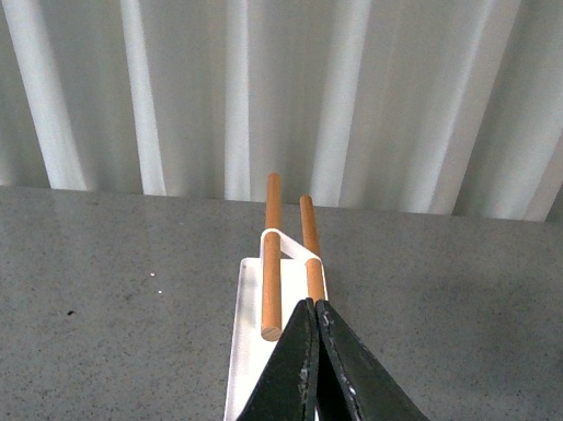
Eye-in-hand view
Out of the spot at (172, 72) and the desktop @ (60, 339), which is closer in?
desktop @ (60, 339)
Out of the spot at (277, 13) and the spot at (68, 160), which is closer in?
spot at (277, 13)
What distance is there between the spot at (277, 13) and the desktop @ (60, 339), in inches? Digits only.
19.0
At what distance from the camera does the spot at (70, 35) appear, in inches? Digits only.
24.6
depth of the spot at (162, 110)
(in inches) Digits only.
25.9
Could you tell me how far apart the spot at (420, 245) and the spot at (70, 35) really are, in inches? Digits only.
23.4
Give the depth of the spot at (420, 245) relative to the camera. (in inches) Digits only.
25.8
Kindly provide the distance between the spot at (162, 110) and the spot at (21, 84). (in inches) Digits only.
9.3
